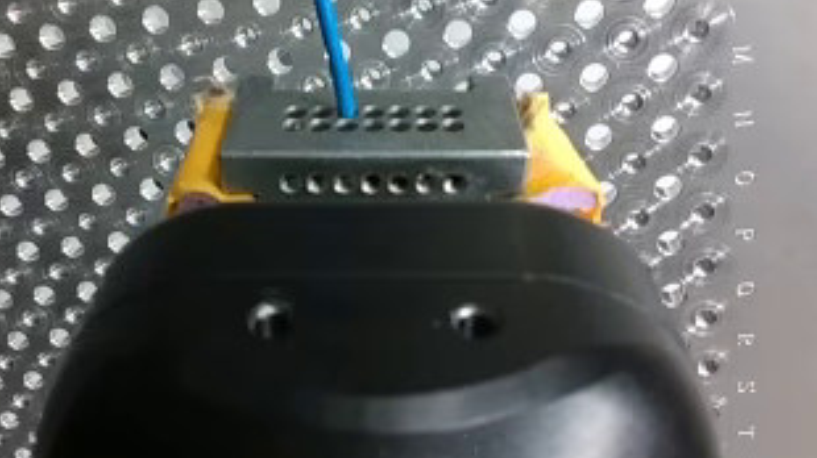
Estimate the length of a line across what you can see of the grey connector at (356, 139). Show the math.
Actual span ≈ 4.7 cm
Edges: (222, 139), (523, 139)
Apparent span = 523 − 222 = 301 px
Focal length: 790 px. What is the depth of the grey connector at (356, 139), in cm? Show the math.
Distance from the camera = focal length × actual span ÷ apparent span = 790 × 4.7 ÷ 301 = 12.3 cm
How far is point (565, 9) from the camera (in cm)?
24.3
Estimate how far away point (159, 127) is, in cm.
28.4
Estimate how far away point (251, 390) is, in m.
0.069
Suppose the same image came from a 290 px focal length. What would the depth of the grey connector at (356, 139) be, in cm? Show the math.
Distance from the camera = focal length × actual span ÷ apparent span = 290 × 4.7 ÷ 301 = 4.5 cm
